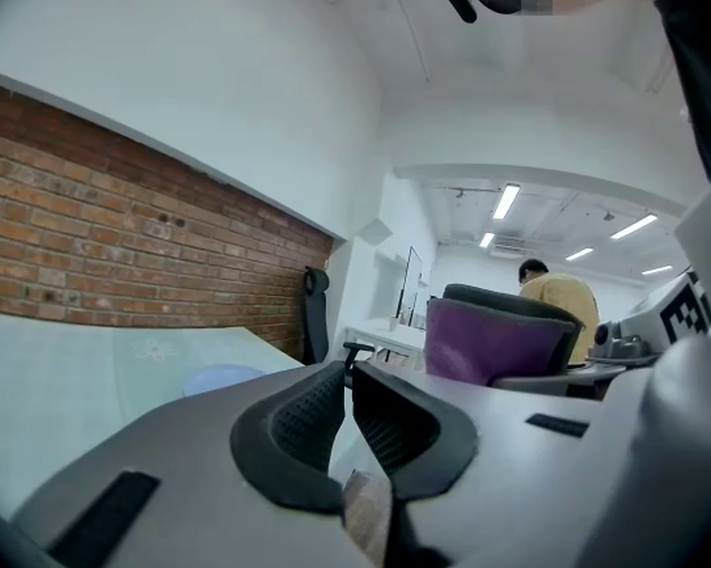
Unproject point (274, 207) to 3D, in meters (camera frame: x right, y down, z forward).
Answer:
(-0.454, -0.424, 0.996)

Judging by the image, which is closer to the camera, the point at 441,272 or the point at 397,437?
the point at 397,437

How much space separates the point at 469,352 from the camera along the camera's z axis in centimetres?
13.6

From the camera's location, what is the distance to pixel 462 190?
297.6 centimetres

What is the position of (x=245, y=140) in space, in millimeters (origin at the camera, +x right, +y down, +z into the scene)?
(-455, -588, 621)

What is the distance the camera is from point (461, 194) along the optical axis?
119.59 inches

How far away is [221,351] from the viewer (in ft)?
2.102

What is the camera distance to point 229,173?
2.015ft

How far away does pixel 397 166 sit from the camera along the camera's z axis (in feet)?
4.689

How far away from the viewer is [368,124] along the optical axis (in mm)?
1393

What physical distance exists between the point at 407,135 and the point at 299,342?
74.85 inches

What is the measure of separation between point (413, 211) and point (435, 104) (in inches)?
68.44

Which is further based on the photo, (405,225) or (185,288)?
(405,225)

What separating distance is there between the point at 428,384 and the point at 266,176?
965 millimetres

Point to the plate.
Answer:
[223, 381]

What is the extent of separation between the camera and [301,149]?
2.928ft

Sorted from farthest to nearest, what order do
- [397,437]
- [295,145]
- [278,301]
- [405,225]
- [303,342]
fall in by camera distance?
[405,225], [303,342], [278,301], [295,145], [397,437]

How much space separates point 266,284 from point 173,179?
2.295 ft
